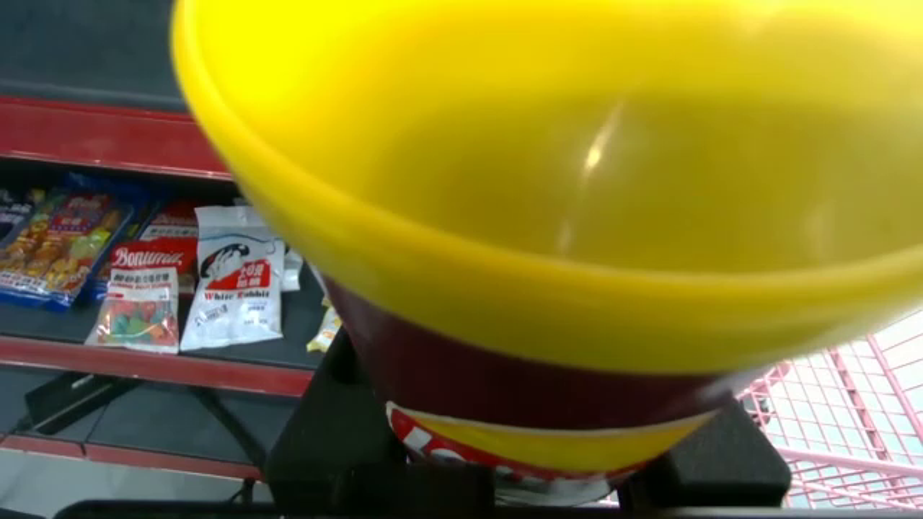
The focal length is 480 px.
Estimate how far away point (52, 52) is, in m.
0.337
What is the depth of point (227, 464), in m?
0.950
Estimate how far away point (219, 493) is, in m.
0.991
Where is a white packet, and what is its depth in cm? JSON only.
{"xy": [235, 312], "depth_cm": 65.9}
